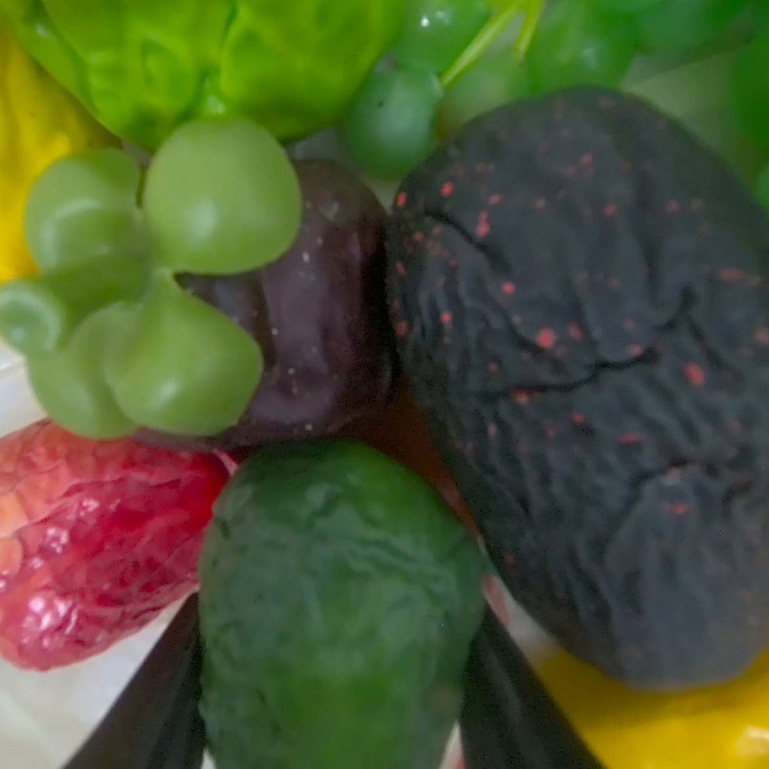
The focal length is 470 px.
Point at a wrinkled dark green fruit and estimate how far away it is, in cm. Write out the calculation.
Location: (334, 511)
Edges: (199, 604), (485, 604)
Size in the image = 485 − 199 = 286 px
Actual size ≈ 4.5 cm
Distance = focal length × actual size / size in the image = 470 × 4.5 / 286 = 7.4 cm
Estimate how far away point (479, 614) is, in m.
0.074
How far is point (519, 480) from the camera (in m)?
0.063
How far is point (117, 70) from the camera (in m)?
0.071
